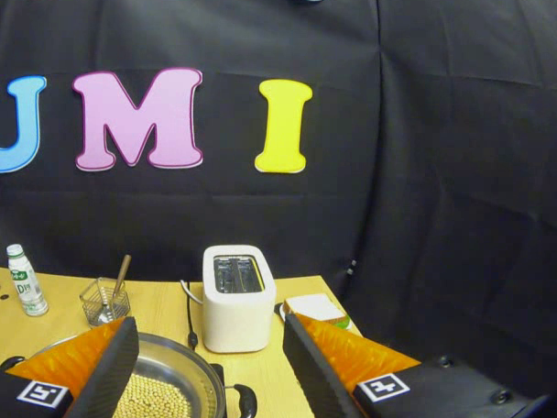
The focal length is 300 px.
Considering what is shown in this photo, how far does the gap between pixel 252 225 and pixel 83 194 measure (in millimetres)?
540

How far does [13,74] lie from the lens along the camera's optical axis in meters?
0.518

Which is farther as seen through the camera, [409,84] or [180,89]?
[409,84]

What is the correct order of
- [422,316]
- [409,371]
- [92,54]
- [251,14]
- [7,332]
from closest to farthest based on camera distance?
[409,371]
[7,332]
[92,54]
[251,14]
[422,316]

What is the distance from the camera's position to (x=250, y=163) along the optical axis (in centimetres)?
87.4

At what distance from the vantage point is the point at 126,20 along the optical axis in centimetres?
62.6

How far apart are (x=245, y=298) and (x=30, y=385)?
42.7 centimetres

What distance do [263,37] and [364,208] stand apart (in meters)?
0.755

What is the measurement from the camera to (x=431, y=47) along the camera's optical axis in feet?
2.560

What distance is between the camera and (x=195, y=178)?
2.728 feet

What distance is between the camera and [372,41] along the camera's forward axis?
90.8 cm

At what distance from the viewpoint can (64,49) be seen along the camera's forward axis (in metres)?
0.579

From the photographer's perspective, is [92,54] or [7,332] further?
[92,54]

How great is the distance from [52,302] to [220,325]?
1.516ft

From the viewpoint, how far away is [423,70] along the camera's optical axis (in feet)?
2.722

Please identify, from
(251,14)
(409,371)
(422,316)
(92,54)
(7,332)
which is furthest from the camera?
(422,316)

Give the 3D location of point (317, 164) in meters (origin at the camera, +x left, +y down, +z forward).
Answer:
(-0.132, -0.161, 0.949)

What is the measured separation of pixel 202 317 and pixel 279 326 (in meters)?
0.179

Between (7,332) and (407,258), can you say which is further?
(407,258)

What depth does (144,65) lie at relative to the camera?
691 millimetres

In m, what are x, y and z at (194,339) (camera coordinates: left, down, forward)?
(0.151, 0.300, 0.517)

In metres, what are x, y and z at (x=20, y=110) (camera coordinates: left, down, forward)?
(0.751, -0.335, 0.572)

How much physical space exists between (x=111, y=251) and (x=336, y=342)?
88.2cm
